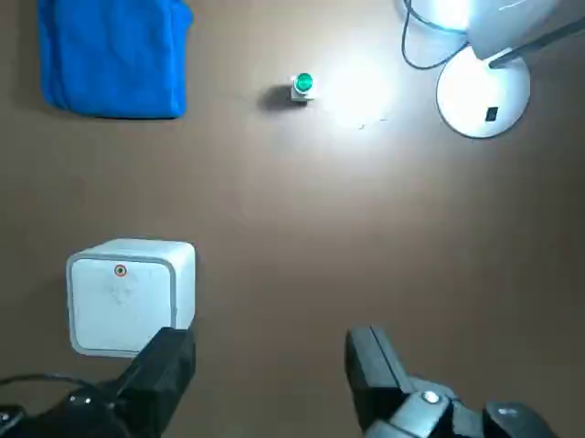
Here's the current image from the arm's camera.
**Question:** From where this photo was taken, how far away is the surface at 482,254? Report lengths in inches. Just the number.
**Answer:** 23.0

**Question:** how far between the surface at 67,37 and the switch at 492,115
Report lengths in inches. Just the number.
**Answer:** 25.2

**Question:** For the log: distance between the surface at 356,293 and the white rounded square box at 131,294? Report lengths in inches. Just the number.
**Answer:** 13.7

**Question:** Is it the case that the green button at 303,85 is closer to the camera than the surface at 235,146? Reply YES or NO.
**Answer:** YES

